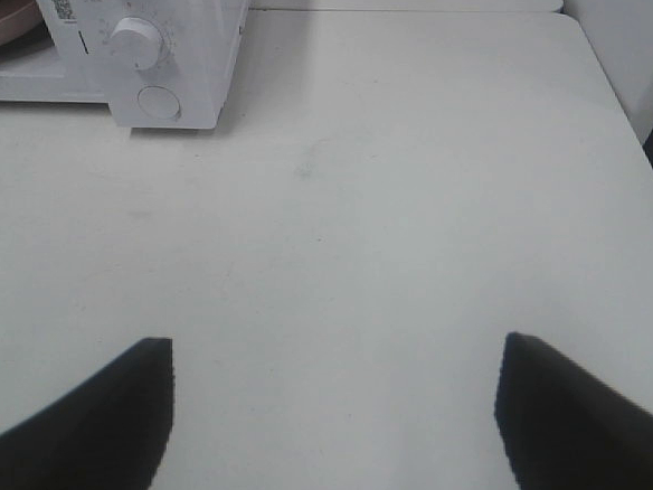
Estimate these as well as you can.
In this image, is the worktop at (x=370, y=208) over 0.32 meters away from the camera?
Yes.
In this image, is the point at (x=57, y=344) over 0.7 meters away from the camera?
No.
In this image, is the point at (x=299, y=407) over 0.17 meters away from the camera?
Yes.
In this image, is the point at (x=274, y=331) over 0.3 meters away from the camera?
Yes.
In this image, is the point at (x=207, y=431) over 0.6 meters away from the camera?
No.
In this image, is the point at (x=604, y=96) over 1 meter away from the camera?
No.
